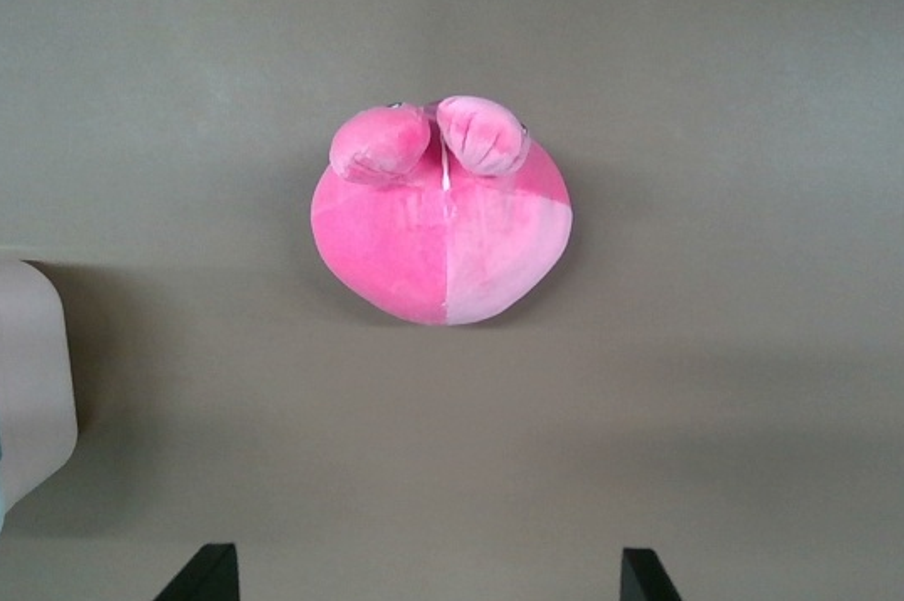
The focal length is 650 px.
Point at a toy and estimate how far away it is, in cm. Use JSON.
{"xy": [444, 232], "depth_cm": 40.7}
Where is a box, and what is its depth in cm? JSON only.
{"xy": [14, 378], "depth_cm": 47.2}
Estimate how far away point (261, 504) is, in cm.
60.0
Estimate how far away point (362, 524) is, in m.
0.602
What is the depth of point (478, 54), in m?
0.515
